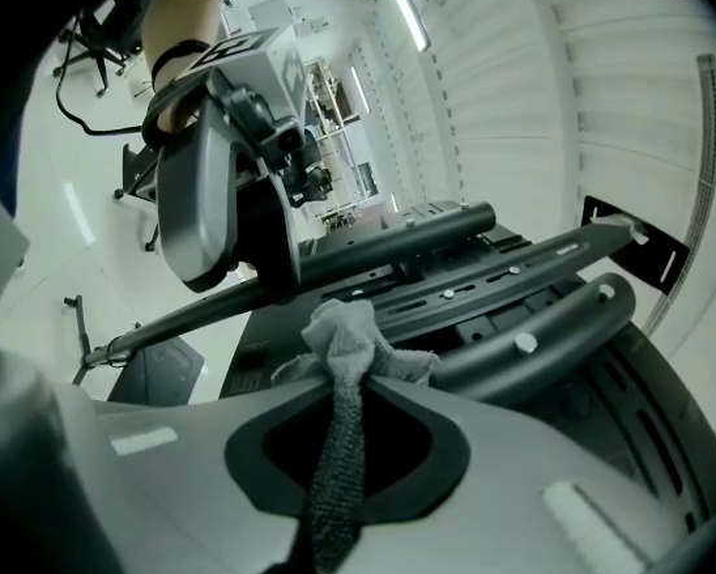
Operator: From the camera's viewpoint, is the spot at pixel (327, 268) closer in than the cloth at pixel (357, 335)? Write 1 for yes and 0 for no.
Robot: 0
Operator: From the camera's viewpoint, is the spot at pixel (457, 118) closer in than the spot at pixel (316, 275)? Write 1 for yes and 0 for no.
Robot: 0
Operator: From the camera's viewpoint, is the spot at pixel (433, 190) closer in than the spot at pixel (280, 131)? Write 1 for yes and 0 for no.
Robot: 0
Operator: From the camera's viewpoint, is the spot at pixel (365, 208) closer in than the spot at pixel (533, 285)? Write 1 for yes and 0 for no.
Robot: 0
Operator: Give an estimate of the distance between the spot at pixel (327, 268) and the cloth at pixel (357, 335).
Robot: 18.2 cm.
